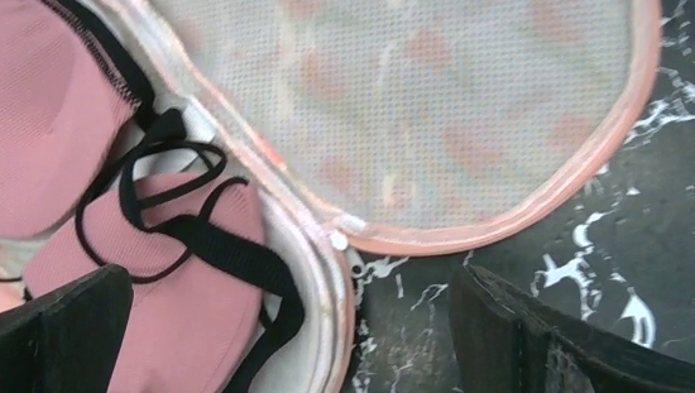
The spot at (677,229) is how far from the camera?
24.2 cm
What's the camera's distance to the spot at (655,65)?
24.0 cm
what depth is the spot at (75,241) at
27.0 cm
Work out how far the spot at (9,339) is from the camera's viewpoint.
8.5 cm
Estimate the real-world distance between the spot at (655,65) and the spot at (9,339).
25.4 cm
